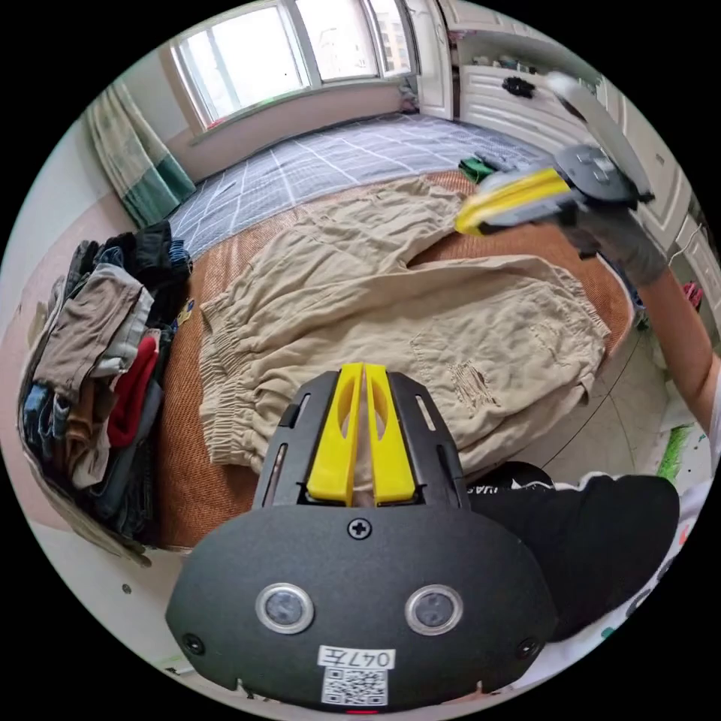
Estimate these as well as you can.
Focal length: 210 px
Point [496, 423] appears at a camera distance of 364 millimetres.
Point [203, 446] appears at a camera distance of 450 millimetres.
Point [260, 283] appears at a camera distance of 580 millimetres.
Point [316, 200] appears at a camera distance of 875 millimetres.
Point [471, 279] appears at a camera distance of 502 millimetres.
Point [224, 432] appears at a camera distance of 397 millimetres.
